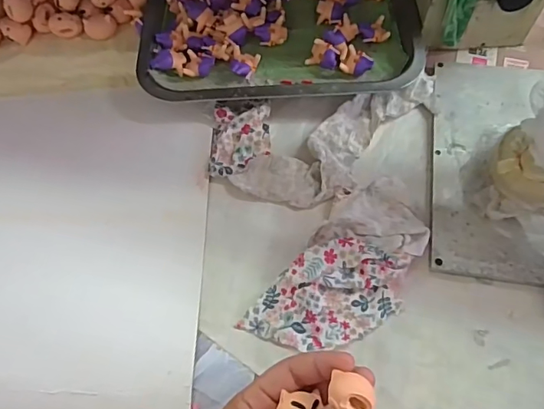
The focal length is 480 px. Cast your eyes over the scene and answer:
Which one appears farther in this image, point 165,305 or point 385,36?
point 385,36

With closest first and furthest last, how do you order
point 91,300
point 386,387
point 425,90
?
point 386,387
point 91,300
point 425,90

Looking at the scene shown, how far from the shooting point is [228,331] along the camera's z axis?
0.371 m

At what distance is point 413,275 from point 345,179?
93 mm

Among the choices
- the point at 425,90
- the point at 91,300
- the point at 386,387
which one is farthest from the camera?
the point at 425,90

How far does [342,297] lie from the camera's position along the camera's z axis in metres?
0.370

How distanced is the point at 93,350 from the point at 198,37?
0.282 m

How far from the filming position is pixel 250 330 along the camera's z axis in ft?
1.212

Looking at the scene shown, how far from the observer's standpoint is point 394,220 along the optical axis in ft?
1.253

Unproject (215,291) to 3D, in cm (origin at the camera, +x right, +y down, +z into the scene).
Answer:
(-4.3, 6.5, 38.3)

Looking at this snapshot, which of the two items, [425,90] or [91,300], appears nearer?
[91,300]

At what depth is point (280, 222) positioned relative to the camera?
1.306ft

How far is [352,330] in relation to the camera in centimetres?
36.5

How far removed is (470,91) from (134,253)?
32.8 cm

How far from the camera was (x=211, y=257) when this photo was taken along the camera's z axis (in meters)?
0.393

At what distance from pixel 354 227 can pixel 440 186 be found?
3.23 inches

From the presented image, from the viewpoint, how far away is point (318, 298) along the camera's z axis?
36.6 centimetres

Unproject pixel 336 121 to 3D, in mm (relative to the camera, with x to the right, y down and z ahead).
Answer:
(59, -76, 424)

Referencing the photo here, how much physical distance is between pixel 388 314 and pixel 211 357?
0.136m

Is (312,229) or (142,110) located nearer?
(312,229)

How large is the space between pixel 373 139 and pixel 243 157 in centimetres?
11.9

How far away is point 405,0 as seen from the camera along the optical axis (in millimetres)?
449

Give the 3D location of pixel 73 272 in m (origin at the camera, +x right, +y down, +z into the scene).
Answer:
(-0.160, 0.053, 0.399)
